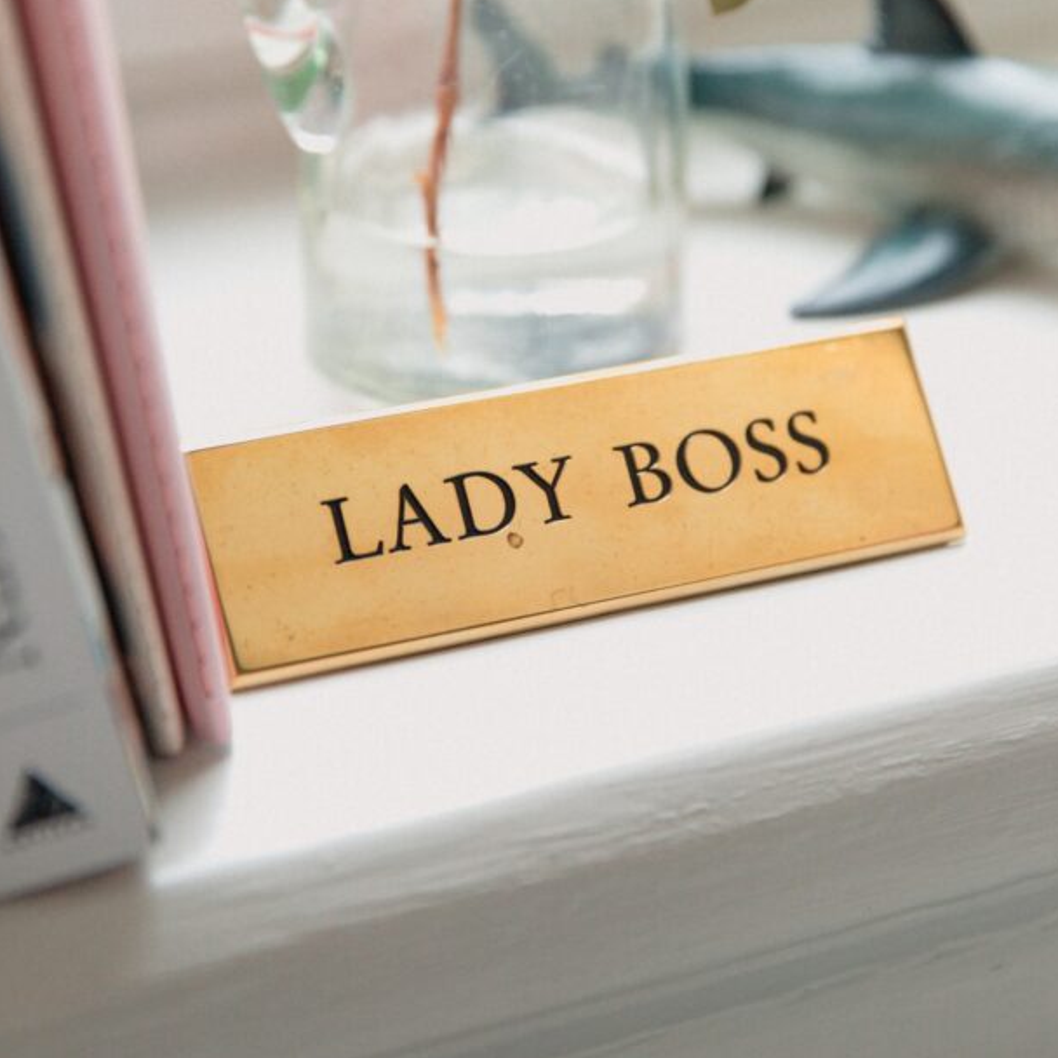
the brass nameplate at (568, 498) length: 15.3 centimeters
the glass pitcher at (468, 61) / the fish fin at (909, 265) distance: 13.8 centimeters
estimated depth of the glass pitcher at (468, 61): 63.4 centimeters
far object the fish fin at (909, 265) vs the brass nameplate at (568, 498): the fish fin
